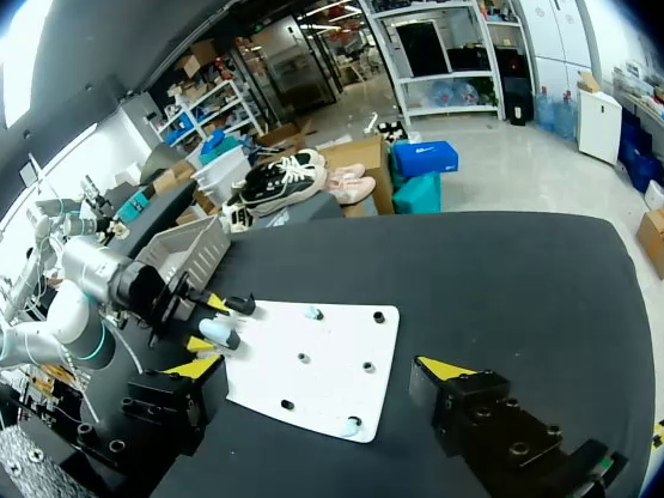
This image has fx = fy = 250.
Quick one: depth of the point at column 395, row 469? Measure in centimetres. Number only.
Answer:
16
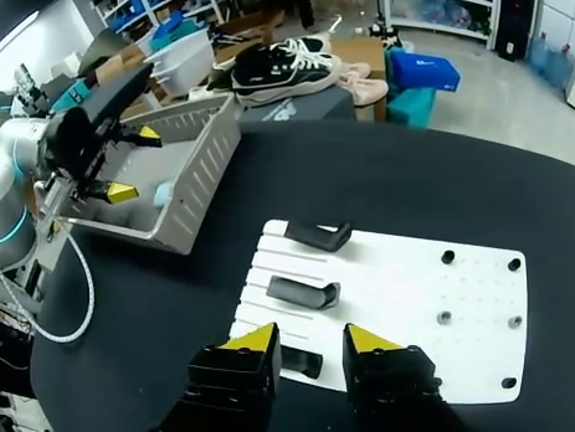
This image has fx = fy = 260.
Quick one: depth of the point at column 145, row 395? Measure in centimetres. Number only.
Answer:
23
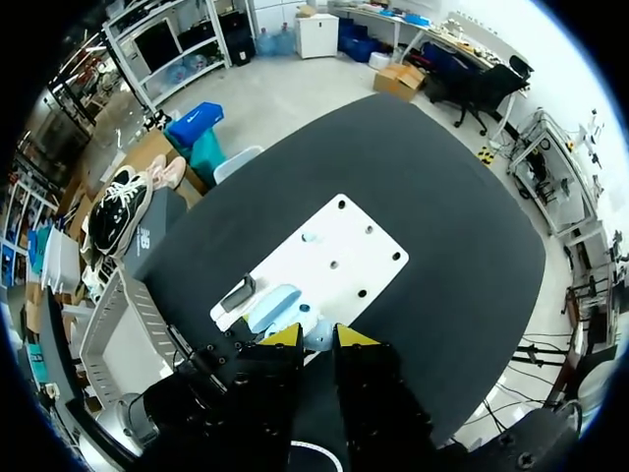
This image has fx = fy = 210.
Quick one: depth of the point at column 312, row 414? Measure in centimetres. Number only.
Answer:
25
